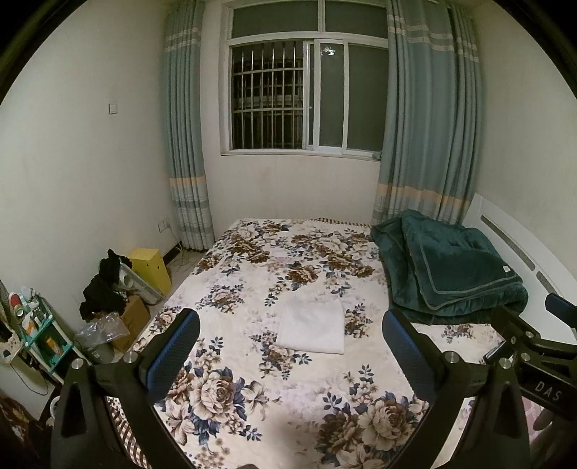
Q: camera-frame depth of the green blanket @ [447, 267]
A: Depth: 73.3cm.
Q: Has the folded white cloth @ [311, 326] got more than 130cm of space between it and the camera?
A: No.
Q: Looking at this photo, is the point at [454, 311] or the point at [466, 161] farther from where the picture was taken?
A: Probably the point at [466, 161].
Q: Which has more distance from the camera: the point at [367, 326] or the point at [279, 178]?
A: The point at [279, 178] lies farther out.
